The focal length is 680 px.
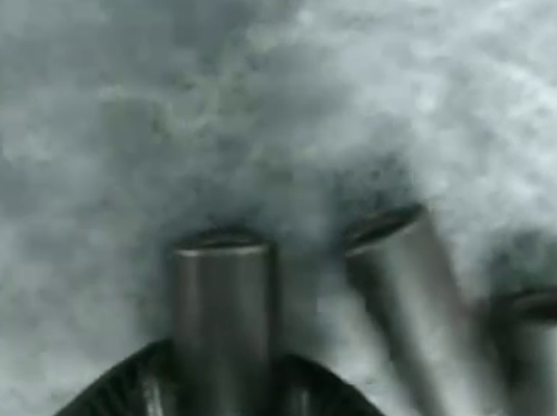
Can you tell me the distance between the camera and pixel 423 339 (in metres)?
0.122

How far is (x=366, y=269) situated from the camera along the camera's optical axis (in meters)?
0.121

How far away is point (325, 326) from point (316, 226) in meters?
0.020

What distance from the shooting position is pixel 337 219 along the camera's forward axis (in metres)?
0.128

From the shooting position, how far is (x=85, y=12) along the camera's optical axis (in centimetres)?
12.0

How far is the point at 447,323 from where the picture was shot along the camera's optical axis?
12.2 centimetres

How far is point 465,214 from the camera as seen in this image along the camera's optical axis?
0.420 ft

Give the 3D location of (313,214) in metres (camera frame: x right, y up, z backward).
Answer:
(0.007, -0.001, -0.128)

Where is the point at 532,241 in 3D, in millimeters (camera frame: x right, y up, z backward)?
(48, -6, -129)

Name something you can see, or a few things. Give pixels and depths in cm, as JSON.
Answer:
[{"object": "dark sleeve", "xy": [222, 308], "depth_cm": 11.1}]

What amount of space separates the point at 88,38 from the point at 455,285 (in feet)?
0.259

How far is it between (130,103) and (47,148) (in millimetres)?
18

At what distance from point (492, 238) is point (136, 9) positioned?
7.7 cm

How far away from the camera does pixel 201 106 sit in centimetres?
12.4

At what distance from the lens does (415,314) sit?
0.397 feet
